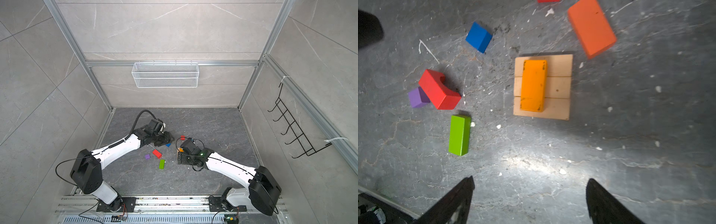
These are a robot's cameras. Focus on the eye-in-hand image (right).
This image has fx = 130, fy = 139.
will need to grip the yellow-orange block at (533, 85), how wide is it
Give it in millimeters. Best guess: 30 millimeters.
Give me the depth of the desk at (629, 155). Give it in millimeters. 148 millimeters.
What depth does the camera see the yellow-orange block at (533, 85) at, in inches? About 6.0 inches from the camera.
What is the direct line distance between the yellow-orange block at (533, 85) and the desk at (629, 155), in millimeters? Roughly 137 millimeters.
